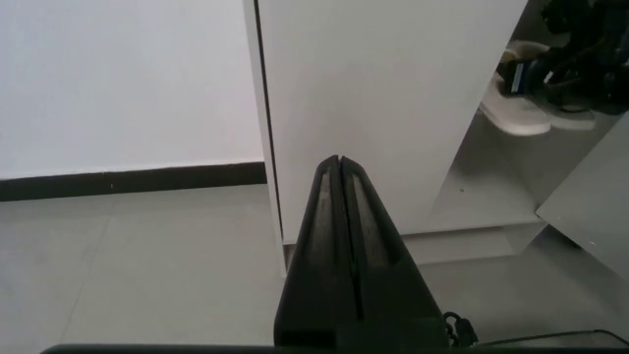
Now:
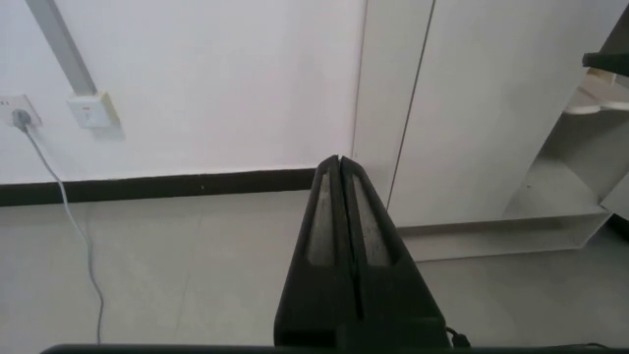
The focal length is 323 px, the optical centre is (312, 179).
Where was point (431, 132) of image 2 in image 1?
[296, 141]
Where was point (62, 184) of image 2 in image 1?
out of view
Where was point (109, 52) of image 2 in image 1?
out of view
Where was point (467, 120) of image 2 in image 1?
[340, 126]
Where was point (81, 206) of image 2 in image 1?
out of view
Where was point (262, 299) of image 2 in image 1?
[150, 317]
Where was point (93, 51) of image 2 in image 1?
out of view
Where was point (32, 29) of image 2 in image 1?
out of view
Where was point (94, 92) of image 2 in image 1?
out of view
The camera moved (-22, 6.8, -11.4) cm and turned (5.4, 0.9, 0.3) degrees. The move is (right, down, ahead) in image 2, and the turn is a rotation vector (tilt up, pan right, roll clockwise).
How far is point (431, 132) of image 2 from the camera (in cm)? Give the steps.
Match in image 1: (296, 141)
Lens distortion: small
Corrected for the turn = (296, 141) rotated by (-5.4, -0.9, -0.3) degrees = (291, 172)
Parallax in x = 291 - 431 = -140 px
Pixels from centre = 291 - 312 = -21 px
Depth = (focal length · move right - pixels from centre · move ahead) / parallax = (323 · (-22) - (-21) · (-11.4)) / (-140) = (-7106 - 239.4) / (-140) = -7345.4 / (-140) = 52.5 cm
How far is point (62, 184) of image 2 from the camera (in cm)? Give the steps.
Match in image 1: out of view, so can't triangulate
Depth ≈ 82.9 cm
